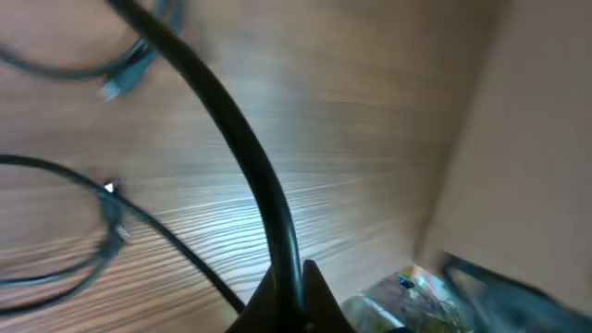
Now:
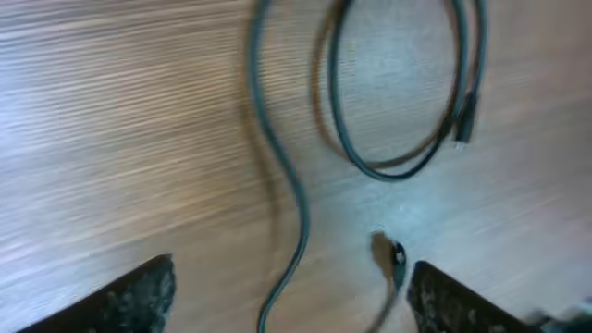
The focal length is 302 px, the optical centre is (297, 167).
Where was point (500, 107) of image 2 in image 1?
[239, 77]
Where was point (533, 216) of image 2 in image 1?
[292, 201]
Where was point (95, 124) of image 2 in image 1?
out of view
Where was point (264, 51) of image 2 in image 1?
out of view
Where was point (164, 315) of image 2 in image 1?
on the gripper
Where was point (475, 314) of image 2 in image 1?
on the gripper
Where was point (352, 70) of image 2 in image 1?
out of view
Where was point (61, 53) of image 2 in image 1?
out of view
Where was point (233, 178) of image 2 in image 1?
out of view
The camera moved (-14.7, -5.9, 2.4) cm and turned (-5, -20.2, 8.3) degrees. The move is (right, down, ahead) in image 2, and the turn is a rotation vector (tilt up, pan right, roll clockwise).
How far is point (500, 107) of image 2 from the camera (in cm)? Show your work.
Same point in image 1: (239, 77)
Lens distortion: small
Without the rotation = (239, 77) rotated by (5, 20.2, -8.3) degrees = (332, 50)
Parallax in x = 332 − 500 = -168 px
Pixels from centre = 332 − 297 = 35 px
Depth = (focal length × move right − pixels from centre × move ahead) ÷ parallax = (302 × (-14.7) − 35 × 2.4) ÷ (-168) = (-4439.4 − 84) ÷ (-168) = -4523.4 ÷ (-168) = 26.9 cm
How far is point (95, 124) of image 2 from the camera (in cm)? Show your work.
Same point in image 1: out of view, so can't triangulate
Depth ≈ 14.3 cm
